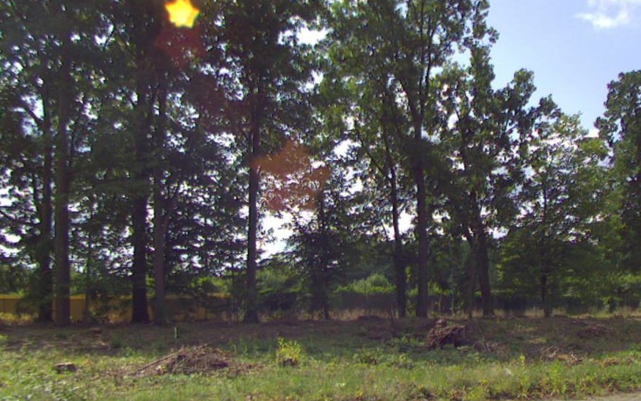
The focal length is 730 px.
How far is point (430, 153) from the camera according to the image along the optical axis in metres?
48.3

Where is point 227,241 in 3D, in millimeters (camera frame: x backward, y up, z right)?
(-40740, -2215, -5178)

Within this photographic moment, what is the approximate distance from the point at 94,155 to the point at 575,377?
98.5 ft

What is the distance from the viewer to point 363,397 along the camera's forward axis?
35.3 feet

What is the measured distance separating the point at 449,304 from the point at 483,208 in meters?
12.1

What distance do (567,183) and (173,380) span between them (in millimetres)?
50207

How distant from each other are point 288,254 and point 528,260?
66.6ft

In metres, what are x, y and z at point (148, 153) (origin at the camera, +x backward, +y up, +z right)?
(-35.55, 2.12, -8.26)

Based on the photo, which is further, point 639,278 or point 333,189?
point 639,278

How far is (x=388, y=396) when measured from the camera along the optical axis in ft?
35.6

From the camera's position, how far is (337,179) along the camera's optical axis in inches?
1805

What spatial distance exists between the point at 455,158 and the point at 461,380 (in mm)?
46315

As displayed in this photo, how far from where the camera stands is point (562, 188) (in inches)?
2076

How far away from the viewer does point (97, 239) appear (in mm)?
37741

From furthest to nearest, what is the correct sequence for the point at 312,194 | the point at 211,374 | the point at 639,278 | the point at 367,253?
the point at 639,278, the point at 367,253, the point at 312,194, the point at 211,374

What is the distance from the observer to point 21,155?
135ft

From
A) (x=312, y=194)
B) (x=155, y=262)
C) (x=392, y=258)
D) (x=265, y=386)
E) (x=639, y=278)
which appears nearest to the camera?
(x=265, y=386)

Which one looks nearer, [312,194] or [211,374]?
[211,374]

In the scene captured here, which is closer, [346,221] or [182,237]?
[182,237]

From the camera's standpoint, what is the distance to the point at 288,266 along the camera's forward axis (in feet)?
148

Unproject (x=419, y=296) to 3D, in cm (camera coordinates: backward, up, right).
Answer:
(-4919, -626, 675)

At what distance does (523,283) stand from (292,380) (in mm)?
45774

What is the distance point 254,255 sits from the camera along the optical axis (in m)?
42.2
